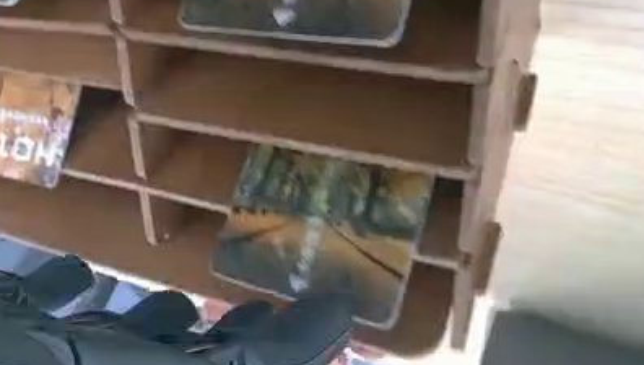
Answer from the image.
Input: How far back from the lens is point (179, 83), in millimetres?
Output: Its depth is about 203 mm.
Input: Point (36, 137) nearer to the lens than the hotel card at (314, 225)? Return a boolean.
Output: false
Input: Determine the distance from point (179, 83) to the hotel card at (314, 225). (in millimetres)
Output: Straight line: 57 mm.
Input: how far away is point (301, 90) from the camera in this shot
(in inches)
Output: 7.7 in from the camera.
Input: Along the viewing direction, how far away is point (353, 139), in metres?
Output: 0.184 m or so.
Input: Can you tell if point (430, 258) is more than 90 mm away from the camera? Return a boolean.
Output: true
